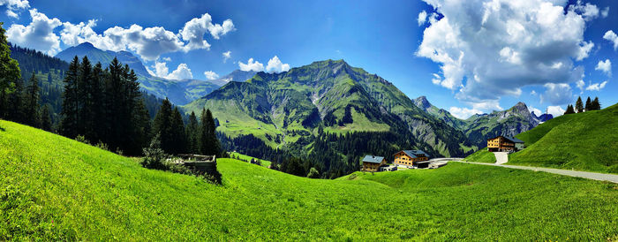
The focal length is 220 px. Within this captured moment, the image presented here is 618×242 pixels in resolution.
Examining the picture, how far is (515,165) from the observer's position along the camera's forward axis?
4384 centimetres

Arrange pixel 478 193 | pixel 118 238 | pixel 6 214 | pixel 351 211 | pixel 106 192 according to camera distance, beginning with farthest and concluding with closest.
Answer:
pixel 478 193 > pixel 351 211 > pixel 106 192 > pixel 118 238 > pixel 6 214

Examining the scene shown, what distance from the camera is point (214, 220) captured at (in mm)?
14266

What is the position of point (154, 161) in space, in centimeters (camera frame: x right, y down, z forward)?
(-1625, 424, 2280)

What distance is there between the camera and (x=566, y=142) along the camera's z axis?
40969 millimetres

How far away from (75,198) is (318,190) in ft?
76.2

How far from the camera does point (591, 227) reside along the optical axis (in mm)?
11461

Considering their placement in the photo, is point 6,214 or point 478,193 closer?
point 6,214

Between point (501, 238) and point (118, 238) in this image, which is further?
point (501, 238)

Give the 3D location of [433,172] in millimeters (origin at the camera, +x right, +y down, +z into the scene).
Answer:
(29332, 12127, 50750)

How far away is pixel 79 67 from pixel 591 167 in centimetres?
9418

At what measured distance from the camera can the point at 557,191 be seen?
1939 cm

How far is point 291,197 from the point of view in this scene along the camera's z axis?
2350 cm

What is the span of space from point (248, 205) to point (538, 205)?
77.4 feet

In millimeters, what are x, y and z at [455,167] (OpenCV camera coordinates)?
(35620, 11231, 52375)

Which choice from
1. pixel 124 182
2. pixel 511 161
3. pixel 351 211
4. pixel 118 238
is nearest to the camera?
pixel 118 238

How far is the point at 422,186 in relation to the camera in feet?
142

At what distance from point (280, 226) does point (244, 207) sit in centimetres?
401

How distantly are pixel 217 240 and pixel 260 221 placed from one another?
176 inches

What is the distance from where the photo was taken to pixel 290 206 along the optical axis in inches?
815

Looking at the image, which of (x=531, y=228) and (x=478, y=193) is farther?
(x=478, y=193)

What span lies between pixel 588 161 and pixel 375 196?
115 ft

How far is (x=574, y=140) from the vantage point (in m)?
40.5
